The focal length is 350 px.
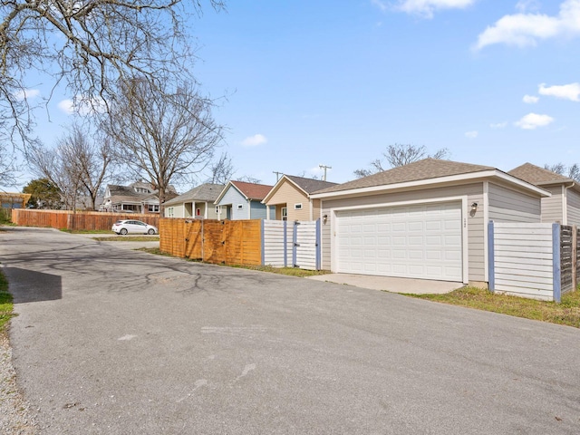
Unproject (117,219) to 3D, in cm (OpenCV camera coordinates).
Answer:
(-1971, 26, 3962)

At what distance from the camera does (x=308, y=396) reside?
309 centimetres

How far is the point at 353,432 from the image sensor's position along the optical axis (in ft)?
8.34

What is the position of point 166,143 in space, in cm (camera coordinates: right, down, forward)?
(-1054, -629, 2958)

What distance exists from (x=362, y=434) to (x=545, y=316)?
5419mm

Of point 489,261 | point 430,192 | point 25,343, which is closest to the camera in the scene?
point 25,343

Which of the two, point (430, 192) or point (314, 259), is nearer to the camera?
point (430, 192)

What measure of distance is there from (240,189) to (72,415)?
26.1 m

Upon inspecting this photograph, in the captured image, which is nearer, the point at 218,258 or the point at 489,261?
the point at 489,261

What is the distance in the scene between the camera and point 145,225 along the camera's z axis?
34.2 m

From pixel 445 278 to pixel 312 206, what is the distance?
13128mm

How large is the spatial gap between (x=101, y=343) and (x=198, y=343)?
4.00ft

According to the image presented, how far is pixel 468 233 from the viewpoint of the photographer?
29.4 ft

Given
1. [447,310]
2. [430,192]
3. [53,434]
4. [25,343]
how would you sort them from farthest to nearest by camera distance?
[430,192] > [447,310] > [25,343] > [53,434]

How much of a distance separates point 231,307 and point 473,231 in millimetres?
6427

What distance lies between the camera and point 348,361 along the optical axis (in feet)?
13.0

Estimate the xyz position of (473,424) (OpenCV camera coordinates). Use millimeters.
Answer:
(1423, 1606, 2691)

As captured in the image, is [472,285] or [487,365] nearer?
[487,365]

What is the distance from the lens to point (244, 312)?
20.0 ft

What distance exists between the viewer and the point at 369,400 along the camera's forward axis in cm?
304

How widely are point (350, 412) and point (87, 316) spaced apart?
4.75m

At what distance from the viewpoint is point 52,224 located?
39.6m

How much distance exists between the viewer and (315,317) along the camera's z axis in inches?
232
